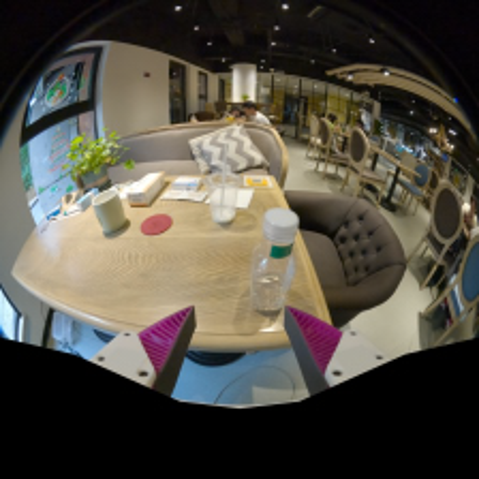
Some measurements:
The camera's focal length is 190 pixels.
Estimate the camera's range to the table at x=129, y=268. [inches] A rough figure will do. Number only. 13
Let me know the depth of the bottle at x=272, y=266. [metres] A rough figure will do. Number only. 0.23
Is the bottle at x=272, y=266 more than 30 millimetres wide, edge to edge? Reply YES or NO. YES
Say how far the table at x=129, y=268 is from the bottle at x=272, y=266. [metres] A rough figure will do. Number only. 0.30
